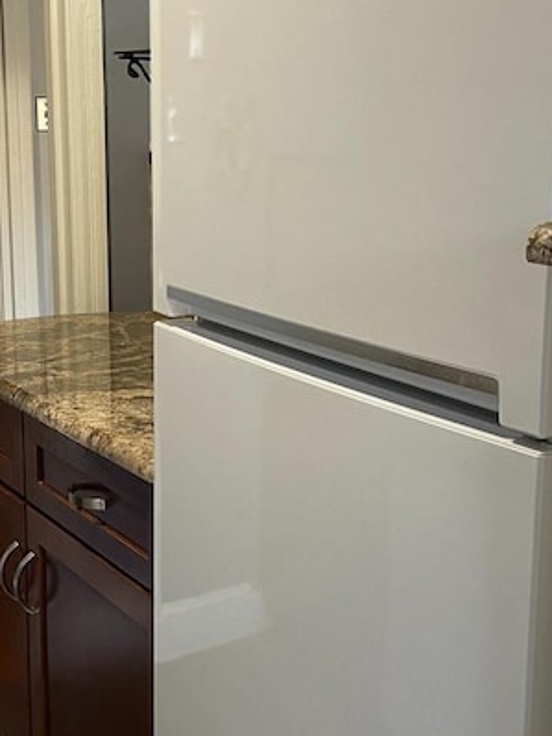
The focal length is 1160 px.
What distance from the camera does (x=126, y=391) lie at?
1894 mm

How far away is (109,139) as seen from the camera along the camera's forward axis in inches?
105

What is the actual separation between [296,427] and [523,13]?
0.45m

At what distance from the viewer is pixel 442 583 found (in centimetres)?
93

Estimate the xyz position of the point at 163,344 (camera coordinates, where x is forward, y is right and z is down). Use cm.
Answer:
(132, -13, -3)

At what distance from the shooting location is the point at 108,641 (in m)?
1.73

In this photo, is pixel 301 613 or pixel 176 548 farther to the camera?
pixel 176 548

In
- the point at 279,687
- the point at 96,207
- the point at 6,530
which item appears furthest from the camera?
the point at 96,207

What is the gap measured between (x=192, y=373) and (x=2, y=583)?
986 mm

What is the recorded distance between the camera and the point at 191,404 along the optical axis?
4.19 feet

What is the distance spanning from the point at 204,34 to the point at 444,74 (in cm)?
38

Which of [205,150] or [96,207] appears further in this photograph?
[96,207]

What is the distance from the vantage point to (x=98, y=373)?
2.03 m

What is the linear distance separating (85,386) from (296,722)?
0.90m

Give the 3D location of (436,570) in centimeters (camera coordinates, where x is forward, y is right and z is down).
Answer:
(93, 13, 16)

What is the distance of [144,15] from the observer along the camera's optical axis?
267cm

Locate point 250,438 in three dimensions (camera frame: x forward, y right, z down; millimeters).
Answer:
(1169, -25, 70)

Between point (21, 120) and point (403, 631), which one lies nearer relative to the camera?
point (403, 631)

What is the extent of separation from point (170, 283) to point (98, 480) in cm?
48

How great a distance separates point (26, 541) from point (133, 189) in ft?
3.43

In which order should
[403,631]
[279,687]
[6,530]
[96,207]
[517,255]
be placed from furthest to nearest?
[96,207] > [6,530] > [279,687] > [403,631] > [517,255]

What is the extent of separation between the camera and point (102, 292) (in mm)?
2740

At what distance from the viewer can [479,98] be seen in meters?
0.84
